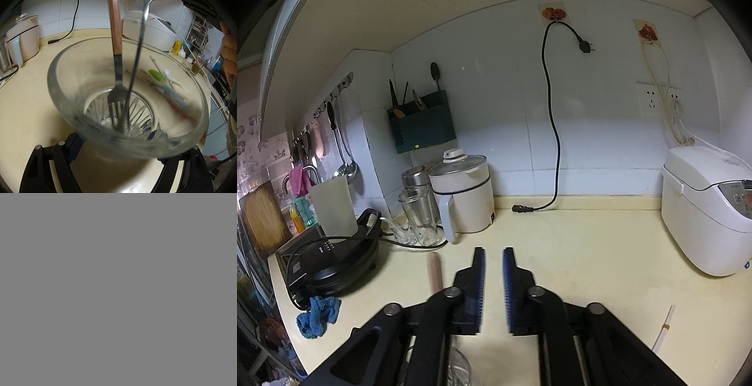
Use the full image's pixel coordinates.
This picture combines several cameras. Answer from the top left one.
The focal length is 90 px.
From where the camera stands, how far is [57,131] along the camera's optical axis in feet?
0.350

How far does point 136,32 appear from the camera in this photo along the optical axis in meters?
0.382

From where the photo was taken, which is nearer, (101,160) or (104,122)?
(101,160)

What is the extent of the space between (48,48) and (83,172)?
46.9 centimetres

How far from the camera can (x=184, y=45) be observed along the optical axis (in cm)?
52.7

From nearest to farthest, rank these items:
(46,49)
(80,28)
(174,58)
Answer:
(46,49) → (80,28) → (174,58)

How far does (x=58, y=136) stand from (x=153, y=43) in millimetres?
509

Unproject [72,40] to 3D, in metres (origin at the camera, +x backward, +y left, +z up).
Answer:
(-0.348, 0.224, 0.305)

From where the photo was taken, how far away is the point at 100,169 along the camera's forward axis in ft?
0.290

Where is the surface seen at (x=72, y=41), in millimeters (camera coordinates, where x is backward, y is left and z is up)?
(-343, 218, 295)

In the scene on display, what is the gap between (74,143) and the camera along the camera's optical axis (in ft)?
0.242

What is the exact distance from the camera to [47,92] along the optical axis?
0.471 ft

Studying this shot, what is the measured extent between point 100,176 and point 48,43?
563 mm

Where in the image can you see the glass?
[127,133]

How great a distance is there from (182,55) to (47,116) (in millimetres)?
871

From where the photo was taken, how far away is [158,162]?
100 millimetres

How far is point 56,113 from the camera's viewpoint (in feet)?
0.405

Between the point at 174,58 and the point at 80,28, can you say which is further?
the point at 174,58
